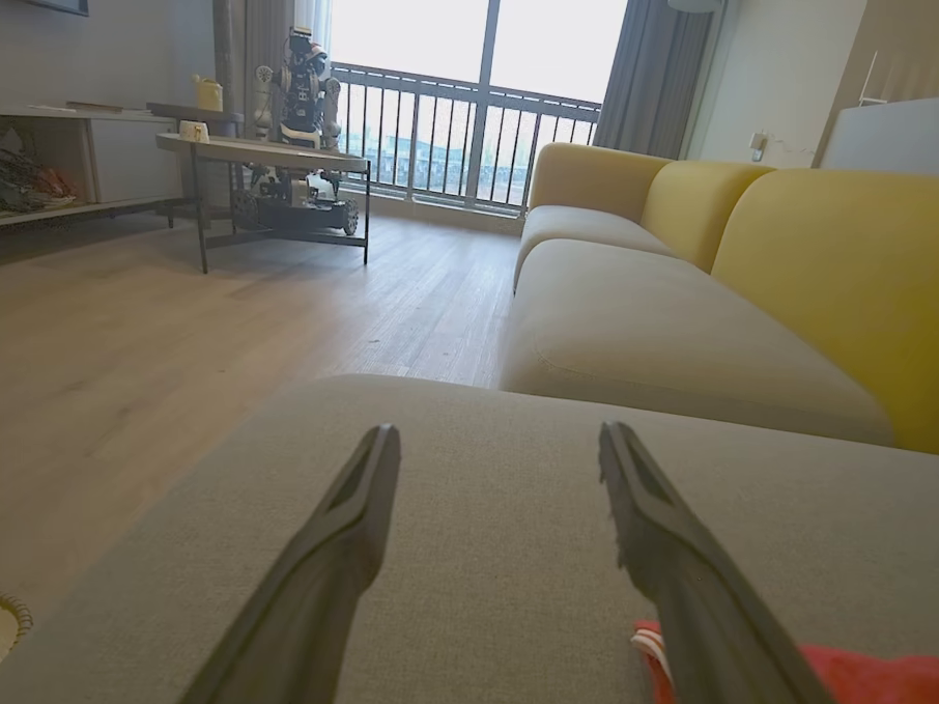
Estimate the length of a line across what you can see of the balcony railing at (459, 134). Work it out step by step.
Actual span ≈ 78.5 cm
Edge pixels: (449, 201), (468, 81)
Span in the image = √((468 - 449)² + (201 - 81)²) = 121 px
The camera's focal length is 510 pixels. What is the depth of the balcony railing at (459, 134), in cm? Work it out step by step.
Distance = focal length × actual span / span in the image = 510 × 78.5 / 121 = 330.9 cm
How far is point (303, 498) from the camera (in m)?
0.33
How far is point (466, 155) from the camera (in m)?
3.49
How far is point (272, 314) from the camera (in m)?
1.59
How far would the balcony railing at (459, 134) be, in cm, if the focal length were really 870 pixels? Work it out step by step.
Distance = focal length × actual span / span in the image = 870 × 78.5 / 121 = 564.4 cm
